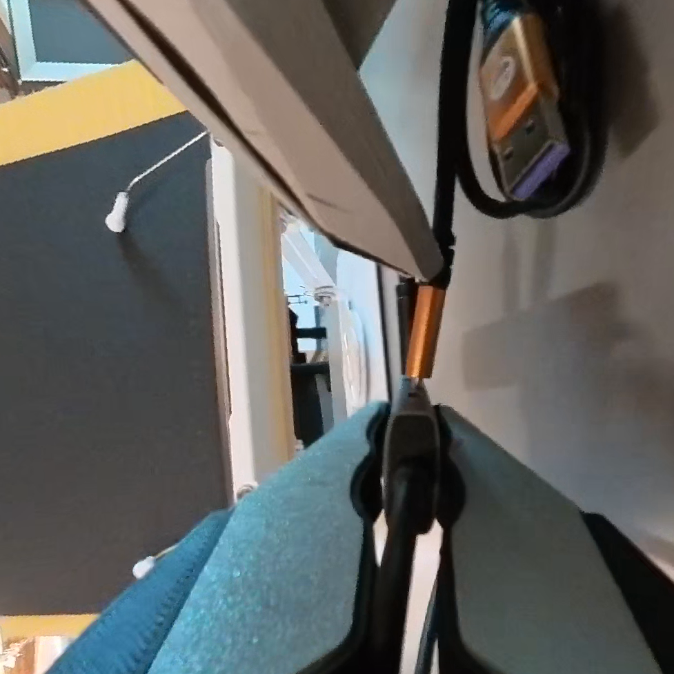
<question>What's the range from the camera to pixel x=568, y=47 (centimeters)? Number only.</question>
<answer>13.7</answer>
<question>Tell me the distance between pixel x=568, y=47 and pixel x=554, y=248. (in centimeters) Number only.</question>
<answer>4.5</answer>
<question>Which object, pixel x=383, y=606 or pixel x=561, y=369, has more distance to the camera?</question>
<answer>pixel x=561, y=369</answer>
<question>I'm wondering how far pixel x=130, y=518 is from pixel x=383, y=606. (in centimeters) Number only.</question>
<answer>28.9</answer>
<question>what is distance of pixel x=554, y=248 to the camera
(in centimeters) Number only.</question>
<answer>15.7</answer>
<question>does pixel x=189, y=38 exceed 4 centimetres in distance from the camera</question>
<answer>Yes</answer>
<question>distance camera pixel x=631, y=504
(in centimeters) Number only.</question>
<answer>11.7</answer>
